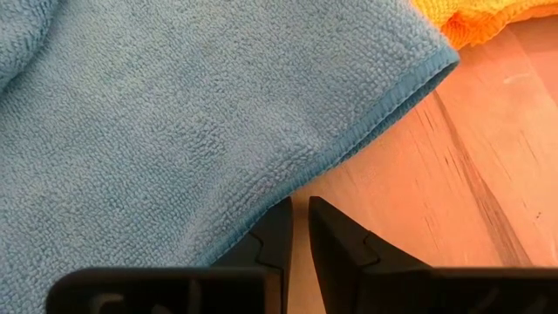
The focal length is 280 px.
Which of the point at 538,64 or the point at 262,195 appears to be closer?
the point at 262,195

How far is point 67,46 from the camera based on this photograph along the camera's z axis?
0.408 feet

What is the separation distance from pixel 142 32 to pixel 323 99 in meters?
0.086

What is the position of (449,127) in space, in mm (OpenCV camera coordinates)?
(71, -13, 117)

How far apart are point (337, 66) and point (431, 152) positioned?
0.174 feet

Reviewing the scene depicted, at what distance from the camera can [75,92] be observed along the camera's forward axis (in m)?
0.120

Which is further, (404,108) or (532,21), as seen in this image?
(532,21)

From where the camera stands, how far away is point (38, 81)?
12.2cm

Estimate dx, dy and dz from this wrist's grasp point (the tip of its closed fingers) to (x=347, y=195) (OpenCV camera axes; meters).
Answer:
(0.016, -0.004, 0.002)

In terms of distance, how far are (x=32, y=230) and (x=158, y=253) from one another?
5.0 cm

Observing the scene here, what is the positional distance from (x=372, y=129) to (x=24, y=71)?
148 millimetres

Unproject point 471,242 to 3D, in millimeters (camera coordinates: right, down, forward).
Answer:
(74, 32, 108)

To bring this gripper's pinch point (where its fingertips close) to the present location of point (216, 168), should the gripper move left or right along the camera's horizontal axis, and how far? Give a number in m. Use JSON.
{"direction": "left", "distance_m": 0.034}

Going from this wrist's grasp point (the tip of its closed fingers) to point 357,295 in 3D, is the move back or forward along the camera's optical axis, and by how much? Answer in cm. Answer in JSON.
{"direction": "back", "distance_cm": 4.6}

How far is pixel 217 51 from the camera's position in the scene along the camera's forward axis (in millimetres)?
116

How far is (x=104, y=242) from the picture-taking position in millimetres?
107

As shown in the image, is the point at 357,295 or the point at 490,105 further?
the point at 490,105

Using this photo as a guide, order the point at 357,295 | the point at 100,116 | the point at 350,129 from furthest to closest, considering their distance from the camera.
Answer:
the point at 100,116 → the point at 350,129 → the point at 357,295

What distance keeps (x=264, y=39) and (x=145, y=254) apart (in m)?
0.093

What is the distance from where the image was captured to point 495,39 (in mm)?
126

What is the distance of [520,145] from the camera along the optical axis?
11.7 cm

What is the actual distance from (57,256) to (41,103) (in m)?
0.065

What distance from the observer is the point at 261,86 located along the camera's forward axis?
108mm

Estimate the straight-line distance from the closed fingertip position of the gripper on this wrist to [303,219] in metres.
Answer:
0.005

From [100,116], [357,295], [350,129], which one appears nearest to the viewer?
[357,295]

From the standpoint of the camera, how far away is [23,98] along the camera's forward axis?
0.120 m

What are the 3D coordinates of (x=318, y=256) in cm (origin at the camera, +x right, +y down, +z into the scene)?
(1.3, 3.2, 9.2)
